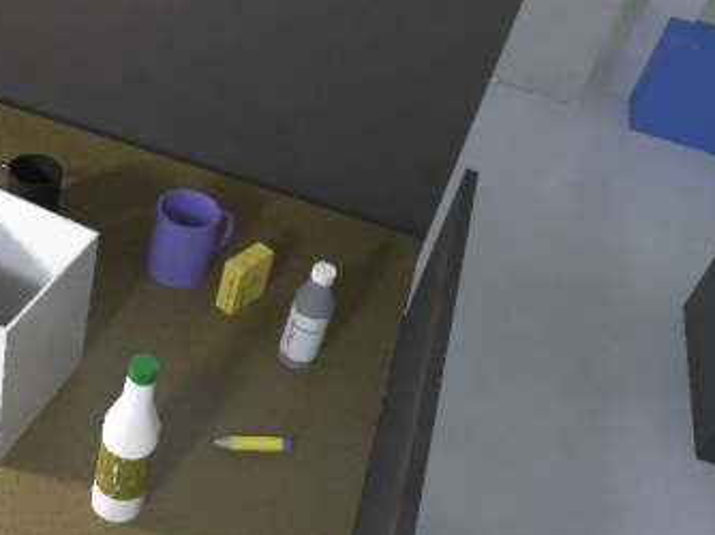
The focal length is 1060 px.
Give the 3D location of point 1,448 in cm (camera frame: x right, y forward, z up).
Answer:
(-41.2, 118.3, -21.0)

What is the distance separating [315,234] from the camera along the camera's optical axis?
5.541 ft

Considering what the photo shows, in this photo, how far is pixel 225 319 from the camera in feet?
4.871

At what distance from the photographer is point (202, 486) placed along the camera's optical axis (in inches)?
49.42

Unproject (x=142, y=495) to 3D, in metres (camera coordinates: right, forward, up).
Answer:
(-0.244, 1.177, -0.258)

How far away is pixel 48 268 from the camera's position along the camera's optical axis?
126.7cm

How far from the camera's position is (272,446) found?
1.316m

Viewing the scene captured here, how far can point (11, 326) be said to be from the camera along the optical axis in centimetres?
106.5

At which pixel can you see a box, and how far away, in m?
(245, 279), 1.464 m

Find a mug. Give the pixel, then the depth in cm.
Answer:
(33, 174), 153.0 cm

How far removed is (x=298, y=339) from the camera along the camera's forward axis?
1.417m

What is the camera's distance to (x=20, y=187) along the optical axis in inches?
57.38

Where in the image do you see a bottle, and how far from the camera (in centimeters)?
(309, 317), 139.1 centimeters
